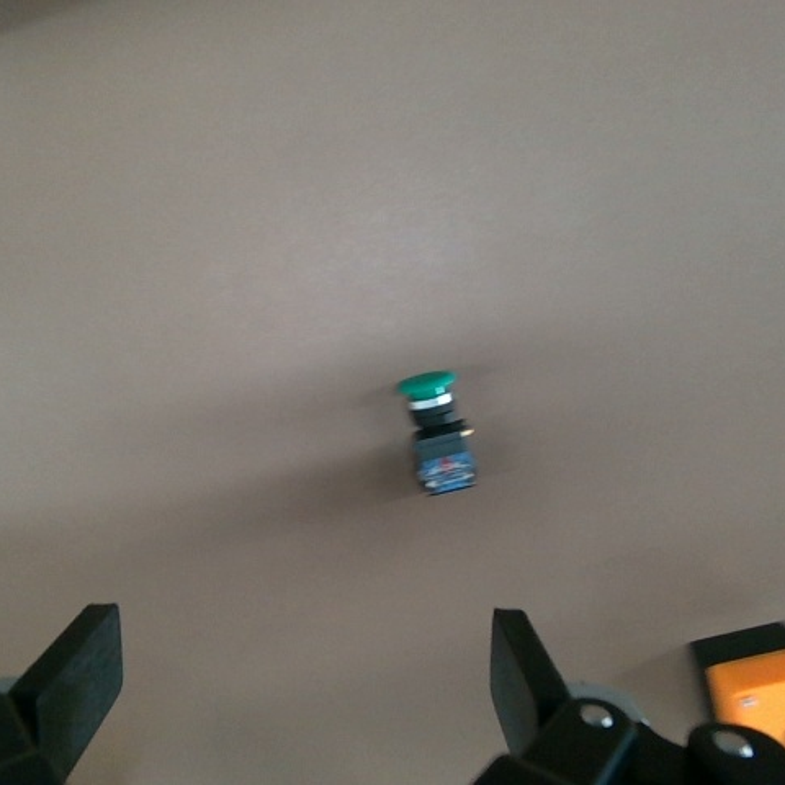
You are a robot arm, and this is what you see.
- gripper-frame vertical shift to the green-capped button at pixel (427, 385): up 0.04 metres
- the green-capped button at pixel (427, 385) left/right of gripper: right
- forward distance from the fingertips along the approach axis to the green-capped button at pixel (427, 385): 0.26 metres
